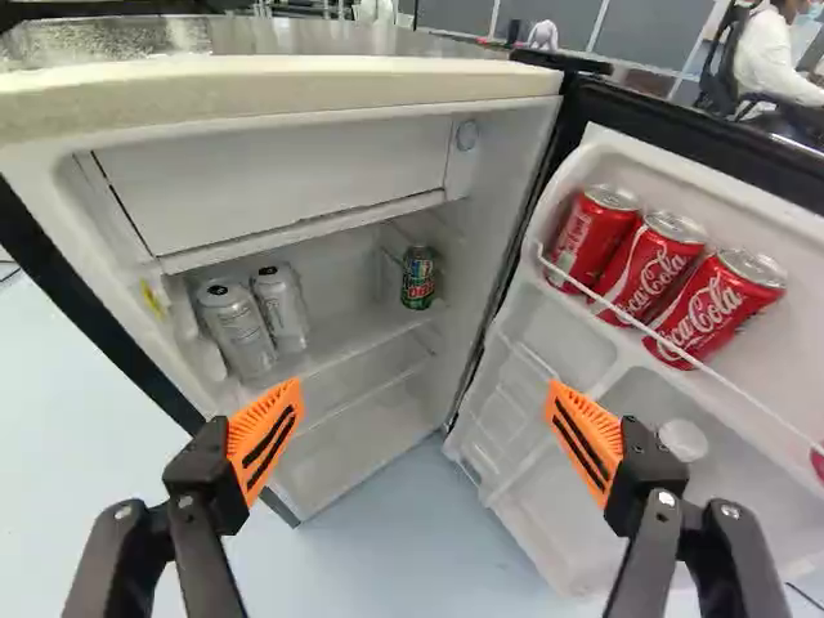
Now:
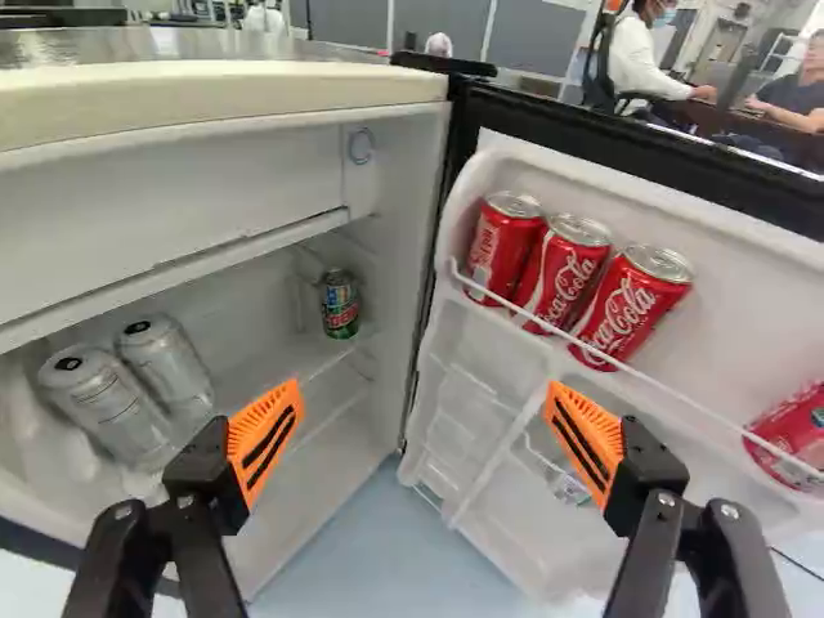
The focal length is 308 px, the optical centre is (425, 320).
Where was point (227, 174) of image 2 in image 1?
[360, 151]
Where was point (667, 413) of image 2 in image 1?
[736, 417]
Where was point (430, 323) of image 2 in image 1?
[505, 304]
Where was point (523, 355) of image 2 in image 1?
[593, 345]
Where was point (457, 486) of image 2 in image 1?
[498, 469]
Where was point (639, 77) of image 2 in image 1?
[769, 78]
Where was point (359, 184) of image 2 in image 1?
[460, 169]
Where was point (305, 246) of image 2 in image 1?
[395, 222]
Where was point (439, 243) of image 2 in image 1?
[529, 228]
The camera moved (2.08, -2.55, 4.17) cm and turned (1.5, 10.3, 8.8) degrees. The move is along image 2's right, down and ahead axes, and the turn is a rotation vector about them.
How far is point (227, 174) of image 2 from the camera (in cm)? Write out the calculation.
Match in image 1: (360, 151)
Lens distortion: small
Without the rotation = (360, 151) rotated by (-1.5, -10.3, -8.8) degrees = (274, 168)
Shift in x = 274 - 227 = 47 px
Pixels from centre = 274 - 425 = -151 px
Depth = (focal length · move right - pixels from centre · move ahead) / shift = (308 · 2.08 - (-151) · 4.17) / 47 = (640.64 - (-629.67)) / 47 = 1270.31 / 47 = 27.0 cm
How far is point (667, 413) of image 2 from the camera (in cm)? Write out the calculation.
Match in image 1: (736, 417)
Lens distortion: small
Without the rotation = (736, 417) rotated by (-1.5, -10.3, -8.8) degrees = (652, 373)
Shift in y = 373 - 413 = -40 px
Pixels from centre = 373 - 320 = 53 px
Depth = (focal length · move down - pixels from centre · move ahead) / shift = (308 · (-2.55) - 53 · 4.17) / (-40) = (-785.4 - 221.01) / (-40) = -1006.41 / (-40) = 25.2 cm
